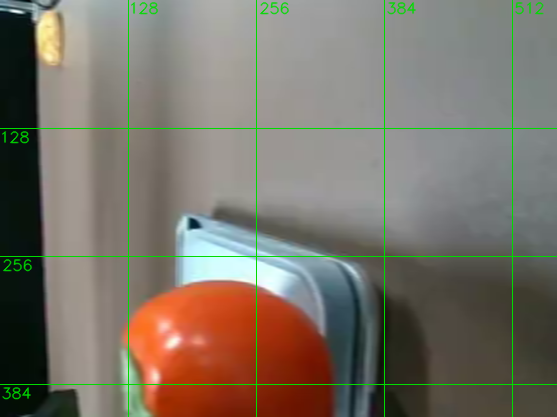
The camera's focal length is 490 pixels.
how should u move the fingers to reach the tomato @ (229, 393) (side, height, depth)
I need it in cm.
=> Right 0.1 cm, up 0.8 cm, back 1.5 cm
